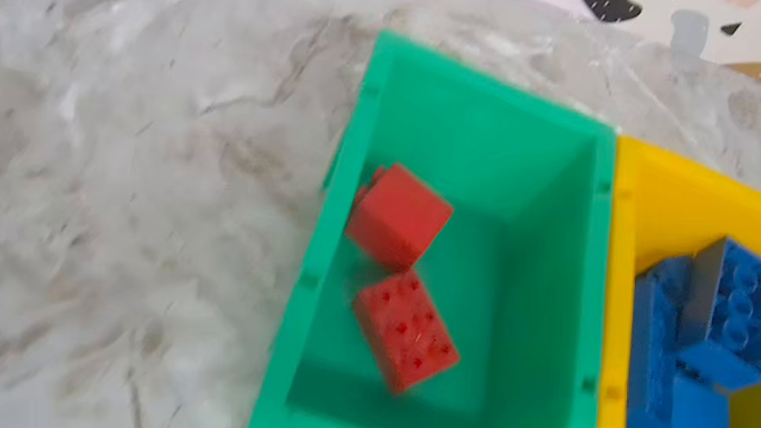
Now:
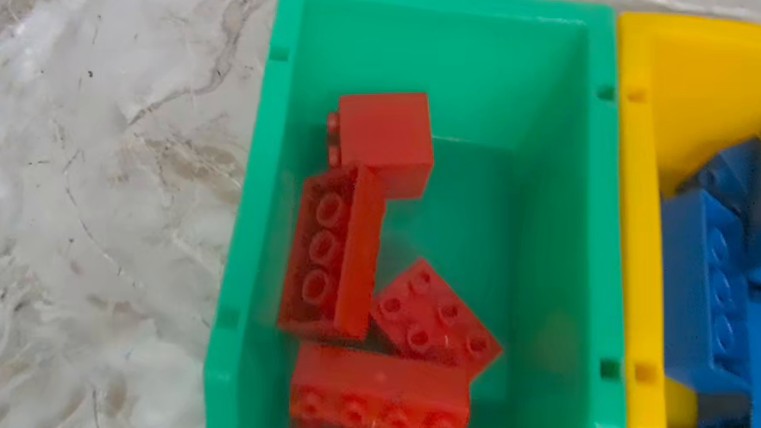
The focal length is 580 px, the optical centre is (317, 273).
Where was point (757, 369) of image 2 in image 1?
[675, 425]
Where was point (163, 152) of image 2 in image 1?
[225, 144]
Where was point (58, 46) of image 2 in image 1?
[147, 31]
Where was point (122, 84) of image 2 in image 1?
[199, 79]
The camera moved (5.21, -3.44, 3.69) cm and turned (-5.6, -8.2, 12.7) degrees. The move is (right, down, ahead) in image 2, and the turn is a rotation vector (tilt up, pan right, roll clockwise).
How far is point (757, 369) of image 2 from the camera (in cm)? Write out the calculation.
Match in image 1: (675, 425)
Lens distortion: small, but non-square pixels can throw off triangulation
Depth by eye ≈ 21.0 cm
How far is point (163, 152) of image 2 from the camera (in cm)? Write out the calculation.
Match in image 1: (225, 144)
Lens distortion: small, but non-square pixels can throw off triangulation
Depth by eye ≈ 27.7 cm
